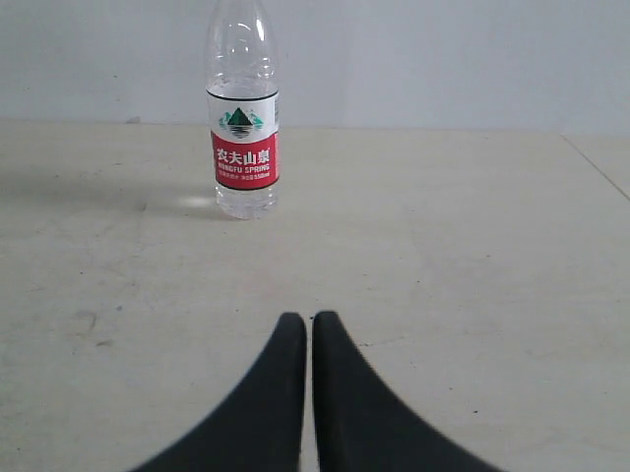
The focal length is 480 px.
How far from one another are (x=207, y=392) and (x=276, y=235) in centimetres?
17.9

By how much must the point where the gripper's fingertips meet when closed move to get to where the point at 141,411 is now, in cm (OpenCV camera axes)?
(-10.7, 9.0, 18.5)

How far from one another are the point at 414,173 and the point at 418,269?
0.590 feet

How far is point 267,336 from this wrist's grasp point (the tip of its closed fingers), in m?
0.247

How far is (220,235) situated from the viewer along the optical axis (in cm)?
46.4

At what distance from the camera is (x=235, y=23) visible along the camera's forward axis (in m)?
0.400

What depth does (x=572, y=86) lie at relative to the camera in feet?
2.082

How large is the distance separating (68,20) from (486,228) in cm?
55.0

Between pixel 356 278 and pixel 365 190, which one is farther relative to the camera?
pixel 365 190

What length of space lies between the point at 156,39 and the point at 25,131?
0.721 ft

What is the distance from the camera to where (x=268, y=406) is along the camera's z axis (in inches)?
2.97

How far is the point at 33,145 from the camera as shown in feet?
2.026

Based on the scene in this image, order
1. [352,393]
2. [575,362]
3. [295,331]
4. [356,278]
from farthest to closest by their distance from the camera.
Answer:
1. [356,278]
2. [575,362]
3. [295,331]
4. [352,393]

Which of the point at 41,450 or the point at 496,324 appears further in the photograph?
the point at 496,324

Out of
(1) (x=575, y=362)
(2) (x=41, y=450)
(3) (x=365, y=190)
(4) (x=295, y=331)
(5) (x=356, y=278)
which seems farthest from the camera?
(3) (x=365, y=190)

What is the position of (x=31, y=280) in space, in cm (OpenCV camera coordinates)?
(-23.3, 5.4, 40.6)

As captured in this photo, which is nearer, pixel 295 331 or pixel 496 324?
pixel 295 331

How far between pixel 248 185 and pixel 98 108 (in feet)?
1.113

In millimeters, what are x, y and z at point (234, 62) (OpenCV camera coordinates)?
(-66, -129, 410)

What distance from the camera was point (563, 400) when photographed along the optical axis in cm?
31.7

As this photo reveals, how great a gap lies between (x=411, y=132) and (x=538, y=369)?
405 millimetres

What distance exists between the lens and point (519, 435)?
29.6cm

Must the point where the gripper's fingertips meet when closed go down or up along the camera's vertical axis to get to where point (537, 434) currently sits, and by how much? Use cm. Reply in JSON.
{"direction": "down", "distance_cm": 10.1}

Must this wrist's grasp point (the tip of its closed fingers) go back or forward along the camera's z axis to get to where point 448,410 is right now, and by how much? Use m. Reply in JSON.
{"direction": "forward", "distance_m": 0.189}

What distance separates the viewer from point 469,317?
37.9 centimetres

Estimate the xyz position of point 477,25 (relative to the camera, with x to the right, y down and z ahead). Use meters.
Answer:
(0.199, -0.231, 0.591)

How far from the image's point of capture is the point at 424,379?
0.329 m
